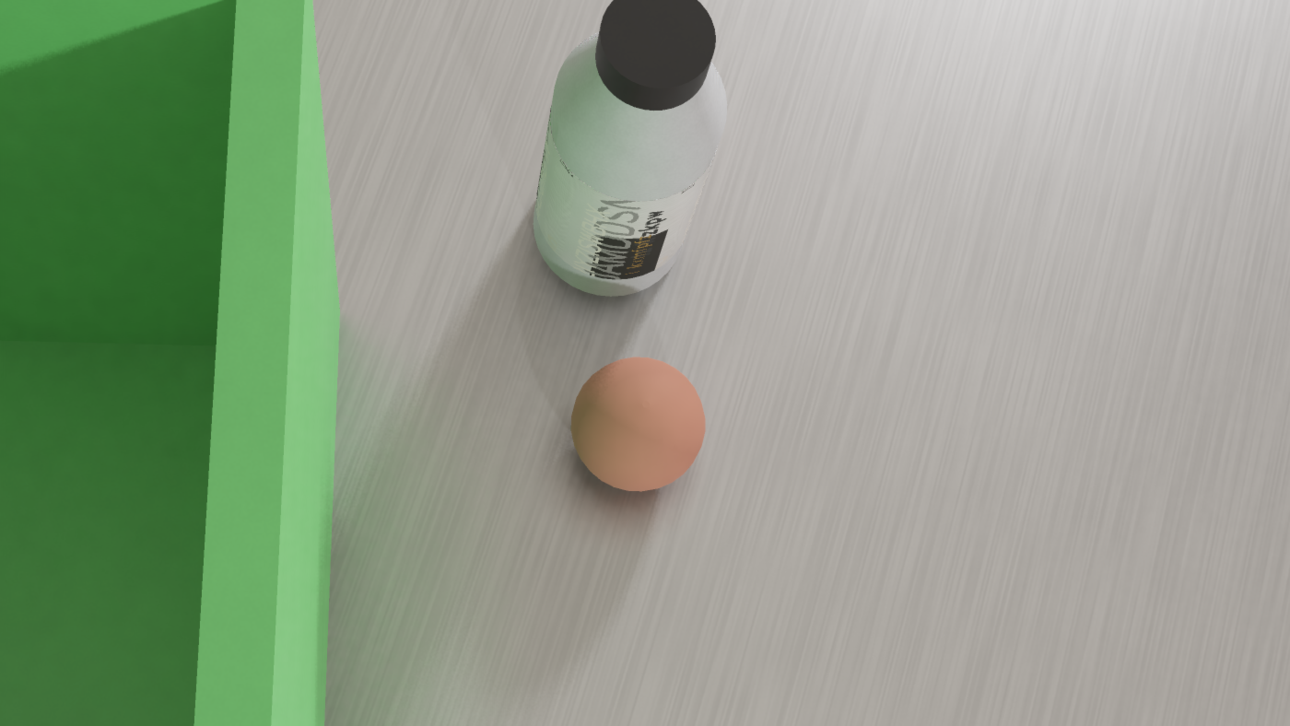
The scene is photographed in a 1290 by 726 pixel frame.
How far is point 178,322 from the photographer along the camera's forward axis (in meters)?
0.573

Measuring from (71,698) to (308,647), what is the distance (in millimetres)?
125

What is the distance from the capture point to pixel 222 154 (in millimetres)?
463

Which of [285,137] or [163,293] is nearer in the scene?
[285,137]

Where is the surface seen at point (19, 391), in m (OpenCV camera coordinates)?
(-0.185, 0.008, 0.582)

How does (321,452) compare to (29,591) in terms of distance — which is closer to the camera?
(321,452)

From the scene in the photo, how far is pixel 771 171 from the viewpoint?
2.089 feet

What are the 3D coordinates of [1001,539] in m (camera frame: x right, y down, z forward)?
(0.110, 0.054, 0.606)

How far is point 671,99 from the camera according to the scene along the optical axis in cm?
50.7

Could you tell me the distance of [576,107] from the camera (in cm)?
52.7

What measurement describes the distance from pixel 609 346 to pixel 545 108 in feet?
0.273

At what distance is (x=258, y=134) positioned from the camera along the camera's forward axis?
15.08 inches

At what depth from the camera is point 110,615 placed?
56.4cm

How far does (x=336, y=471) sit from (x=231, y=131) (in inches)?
8.68

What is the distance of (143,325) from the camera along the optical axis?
576mm

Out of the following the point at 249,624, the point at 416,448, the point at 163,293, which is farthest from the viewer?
the point at 416,448

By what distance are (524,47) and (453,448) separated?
138 millimetres
